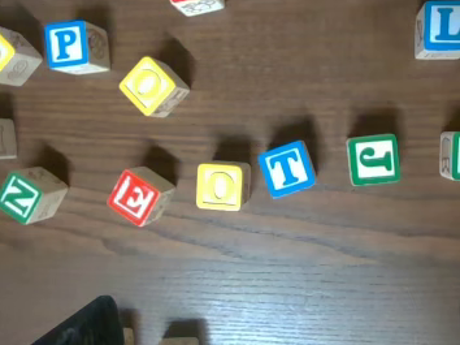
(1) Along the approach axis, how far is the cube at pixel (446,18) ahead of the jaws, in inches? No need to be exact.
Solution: 8 in
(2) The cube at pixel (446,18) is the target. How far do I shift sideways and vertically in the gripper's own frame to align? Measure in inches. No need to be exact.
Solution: right: 4 in / up: 2 in
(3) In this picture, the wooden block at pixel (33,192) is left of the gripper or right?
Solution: left
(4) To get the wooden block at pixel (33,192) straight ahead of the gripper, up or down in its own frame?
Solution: down
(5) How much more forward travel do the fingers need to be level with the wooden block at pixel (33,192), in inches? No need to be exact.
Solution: 7 in
